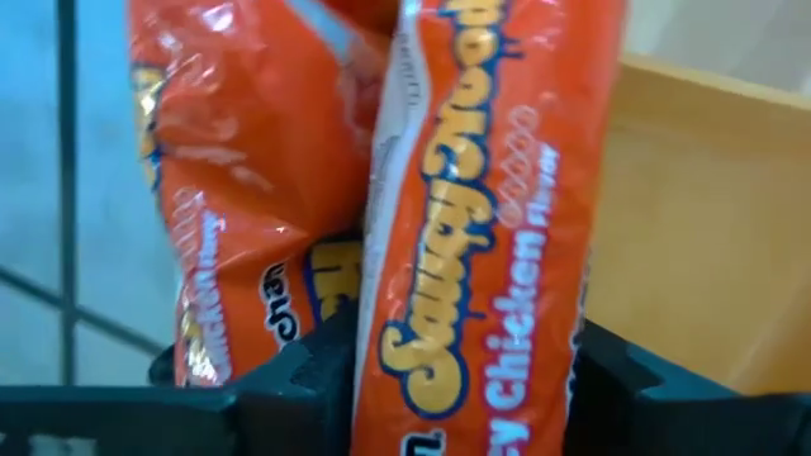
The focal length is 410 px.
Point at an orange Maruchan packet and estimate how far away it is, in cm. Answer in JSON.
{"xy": [499, 77], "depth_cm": 6.2}
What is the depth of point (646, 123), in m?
0.150
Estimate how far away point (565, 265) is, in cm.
6.3
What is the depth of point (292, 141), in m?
0.083
